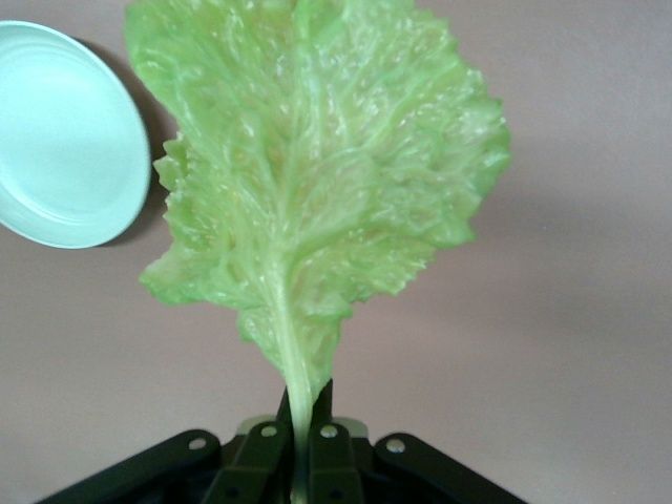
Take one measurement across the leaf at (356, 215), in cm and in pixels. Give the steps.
Real size: about 10.0 cm
Opposite edges: (164, 215), (473, 215)
Size in pixels = 473 - 164 = 309 px
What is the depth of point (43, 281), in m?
0.451
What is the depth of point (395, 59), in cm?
11.3
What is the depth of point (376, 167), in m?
0.116
